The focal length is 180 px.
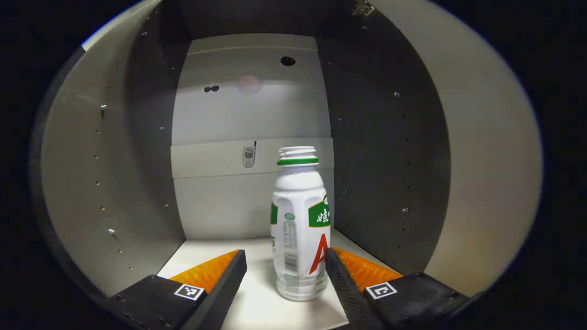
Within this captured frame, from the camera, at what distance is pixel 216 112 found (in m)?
0.31

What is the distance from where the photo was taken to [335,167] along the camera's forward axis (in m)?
0.34

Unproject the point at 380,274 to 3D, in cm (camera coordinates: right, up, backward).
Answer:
(6.0, -8.3, -8.2)

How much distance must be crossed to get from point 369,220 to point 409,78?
23.3cm

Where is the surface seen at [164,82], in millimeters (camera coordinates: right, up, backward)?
(-253, 192, -232)

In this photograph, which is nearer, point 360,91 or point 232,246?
point 360,91

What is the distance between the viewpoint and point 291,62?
33.9cm

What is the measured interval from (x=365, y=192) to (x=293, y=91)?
270 millimetres

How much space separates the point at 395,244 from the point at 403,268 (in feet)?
0.14

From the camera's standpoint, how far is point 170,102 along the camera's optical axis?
276mm

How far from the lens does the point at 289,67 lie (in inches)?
13.33

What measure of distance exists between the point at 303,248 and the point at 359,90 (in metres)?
0.26

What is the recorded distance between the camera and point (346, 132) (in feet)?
0.96

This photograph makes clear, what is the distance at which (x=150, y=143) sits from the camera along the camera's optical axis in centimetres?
21.4

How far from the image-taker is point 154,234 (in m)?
0.19

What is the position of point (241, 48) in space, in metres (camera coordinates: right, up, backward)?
(-0.121, 0.326, -0.314)

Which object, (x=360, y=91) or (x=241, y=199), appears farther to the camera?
(x=241, y=199)

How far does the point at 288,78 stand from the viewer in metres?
0.34

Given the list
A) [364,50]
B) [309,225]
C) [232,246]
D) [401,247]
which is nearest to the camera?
[309,225]

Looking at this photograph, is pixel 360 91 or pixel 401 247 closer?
pixel 401 247

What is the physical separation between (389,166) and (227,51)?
1.442ft

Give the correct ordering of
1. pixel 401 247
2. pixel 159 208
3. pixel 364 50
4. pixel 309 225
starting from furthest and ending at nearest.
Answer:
pixel 159 208, pixel 364 50, pixel 401 247, pixel 309 225

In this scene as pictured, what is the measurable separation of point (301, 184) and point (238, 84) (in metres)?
0.31
